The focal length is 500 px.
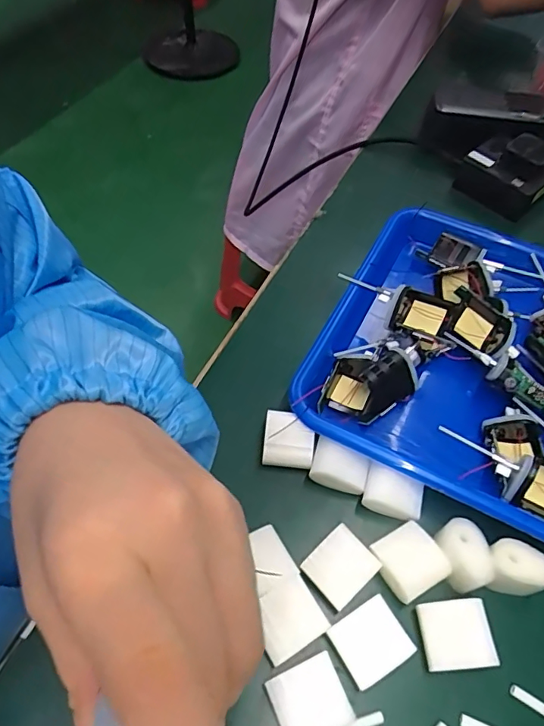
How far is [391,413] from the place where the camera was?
1.158ft

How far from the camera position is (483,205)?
1.643 ft

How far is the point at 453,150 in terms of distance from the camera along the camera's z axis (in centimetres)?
53.1

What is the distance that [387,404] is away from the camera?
1.151 feet

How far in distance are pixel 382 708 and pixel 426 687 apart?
2.7cm

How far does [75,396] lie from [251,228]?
3.076 feet

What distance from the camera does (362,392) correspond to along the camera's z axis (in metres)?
0.362

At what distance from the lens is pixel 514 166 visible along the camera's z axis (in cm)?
48.2

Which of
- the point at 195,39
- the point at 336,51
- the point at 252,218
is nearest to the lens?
the point at 336,51

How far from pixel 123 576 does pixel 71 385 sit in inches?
3.41

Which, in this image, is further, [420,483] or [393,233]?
[393,233]

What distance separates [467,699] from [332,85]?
2.655 feet

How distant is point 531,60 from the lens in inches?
24.62

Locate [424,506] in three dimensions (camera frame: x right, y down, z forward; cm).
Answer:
(9.5, 8.9, 30.9)

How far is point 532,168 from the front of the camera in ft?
1.559

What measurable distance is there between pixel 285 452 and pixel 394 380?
9.5 cm

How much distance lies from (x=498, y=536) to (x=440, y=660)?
0.074 meters

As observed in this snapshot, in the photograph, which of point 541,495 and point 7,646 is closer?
point 7,646

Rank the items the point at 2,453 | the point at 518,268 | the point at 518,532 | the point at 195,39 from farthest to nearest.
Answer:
the point at 195,39
the point at 518,268
the point at 518,532
the point at 2,453

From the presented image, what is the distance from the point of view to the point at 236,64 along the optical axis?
2.225 metres

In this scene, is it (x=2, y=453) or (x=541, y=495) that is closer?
(x=2, y=453)

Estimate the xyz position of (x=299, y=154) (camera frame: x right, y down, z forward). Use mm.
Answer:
(49, -373, 888)

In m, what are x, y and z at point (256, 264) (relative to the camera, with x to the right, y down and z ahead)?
(-0.035, -0.222, 1.123)
